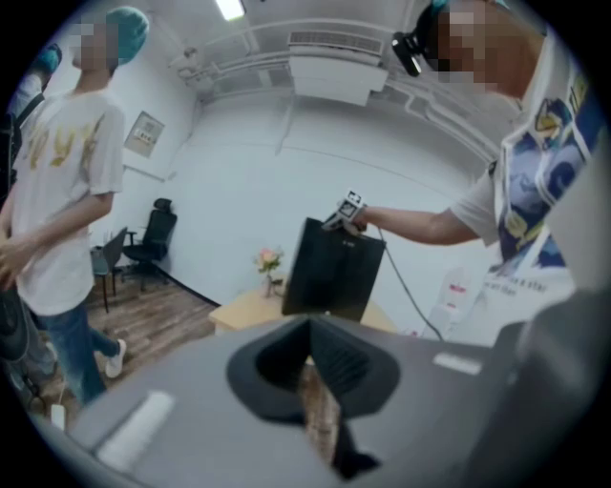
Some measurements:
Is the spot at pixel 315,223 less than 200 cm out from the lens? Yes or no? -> Yes
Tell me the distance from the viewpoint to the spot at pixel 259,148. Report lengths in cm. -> About 155.9 cm from the camera.
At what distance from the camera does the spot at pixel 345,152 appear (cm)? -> Estimated at 144.4 cm.
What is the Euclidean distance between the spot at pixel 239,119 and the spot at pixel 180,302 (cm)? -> 263.9 cm
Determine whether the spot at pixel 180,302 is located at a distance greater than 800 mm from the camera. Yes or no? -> Yes
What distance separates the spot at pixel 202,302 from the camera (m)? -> Looks like 1.580 m.
